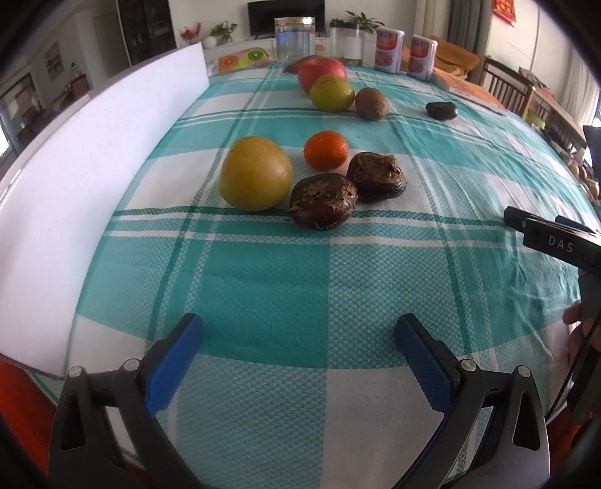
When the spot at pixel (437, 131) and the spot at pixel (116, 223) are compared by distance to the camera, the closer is the spot at pixel (116, 223).
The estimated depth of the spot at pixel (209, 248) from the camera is 137 millimetres.
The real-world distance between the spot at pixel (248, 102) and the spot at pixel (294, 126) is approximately 111 millimetres.
